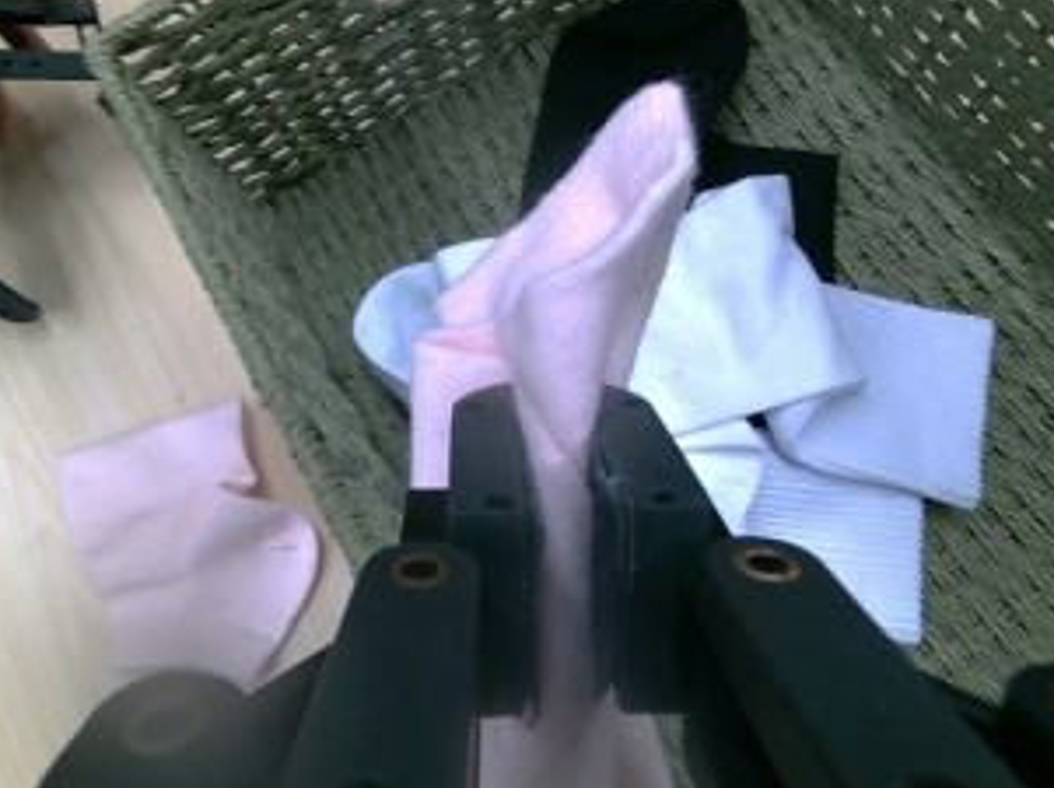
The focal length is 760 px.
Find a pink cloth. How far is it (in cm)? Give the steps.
Location: (197, 551)
Endpoints: (99, 591), (307, 518)
Size in the image = √((307 - 99)² + (591 - 518)²) = 220 px
True size ≈ 8.8 cm
Distance = focal length · true size / size in the image = 760 · 8.8 / 220 = 30.4 cm
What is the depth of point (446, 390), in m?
0.123
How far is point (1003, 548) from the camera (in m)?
0.260
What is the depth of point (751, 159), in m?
0.290
